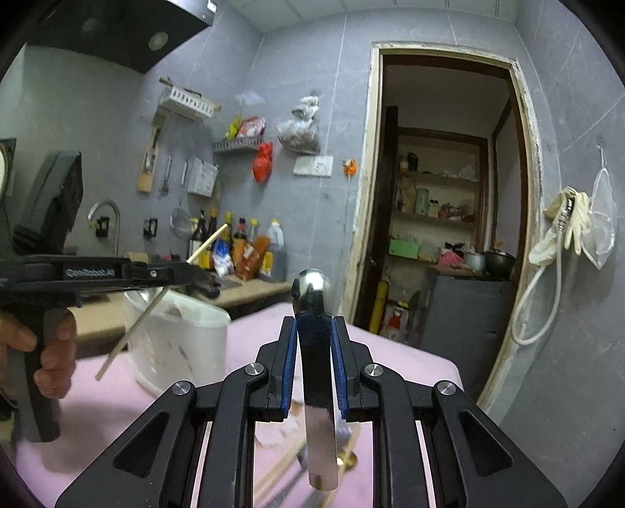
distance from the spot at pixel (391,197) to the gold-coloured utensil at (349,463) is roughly 186.9 centimetres
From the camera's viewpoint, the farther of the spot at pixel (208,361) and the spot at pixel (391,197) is the spot at pixel (391,197).
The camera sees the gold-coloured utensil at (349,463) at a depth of 17.8 centimetres.
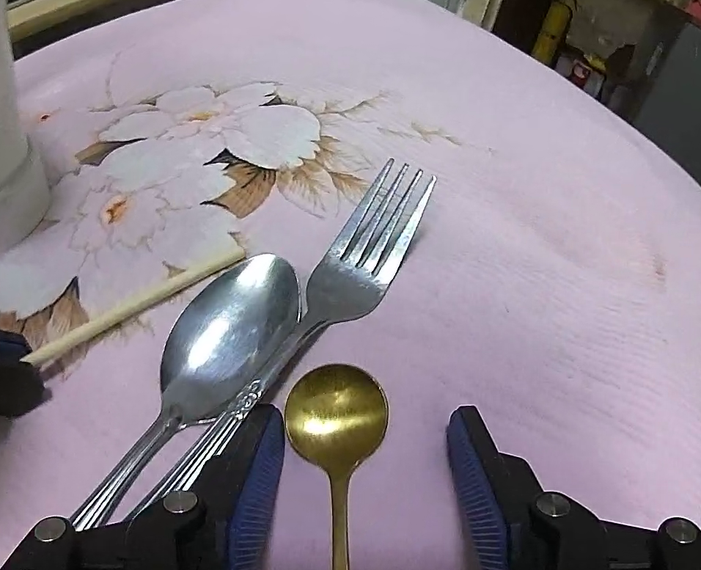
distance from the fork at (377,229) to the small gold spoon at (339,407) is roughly 6.8 centimetres
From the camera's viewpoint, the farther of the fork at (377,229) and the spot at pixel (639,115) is the spot at pixel (639,115).
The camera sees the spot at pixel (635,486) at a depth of 11.2 centimetres.
